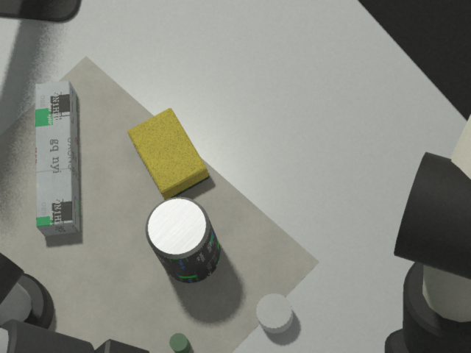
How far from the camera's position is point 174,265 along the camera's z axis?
1.205 m

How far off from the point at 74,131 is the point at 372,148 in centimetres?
38.2

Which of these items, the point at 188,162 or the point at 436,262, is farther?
the point at 188,162

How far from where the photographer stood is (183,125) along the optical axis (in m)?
1.354

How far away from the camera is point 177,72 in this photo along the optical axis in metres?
1.383

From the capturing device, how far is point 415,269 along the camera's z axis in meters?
0.681

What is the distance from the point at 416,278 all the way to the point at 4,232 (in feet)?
2.521

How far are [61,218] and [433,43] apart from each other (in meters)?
1.216

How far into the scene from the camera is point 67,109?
1.338 m

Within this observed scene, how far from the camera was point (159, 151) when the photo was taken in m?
1.305

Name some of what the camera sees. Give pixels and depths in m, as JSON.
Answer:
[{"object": "cap", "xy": [274, 313], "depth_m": 1.220}, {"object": "box", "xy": [57, 159], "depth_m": 1.314}]

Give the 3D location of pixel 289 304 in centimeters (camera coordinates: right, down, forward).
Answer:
(6.3, 14.9, 122.2)

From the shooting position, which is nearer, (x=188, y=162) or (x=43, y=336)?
(x=43, y=336)

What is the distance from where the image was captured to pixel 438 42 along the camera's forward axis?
2.260 m

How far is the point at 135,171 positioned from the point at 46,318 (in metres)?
0.218

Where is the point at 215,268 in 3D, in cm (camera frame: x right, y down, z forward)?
(-2.4, 11.2, 127.3)

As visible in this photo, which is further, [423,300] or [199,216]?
[199,216]

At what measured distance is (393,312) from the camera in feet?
4.049
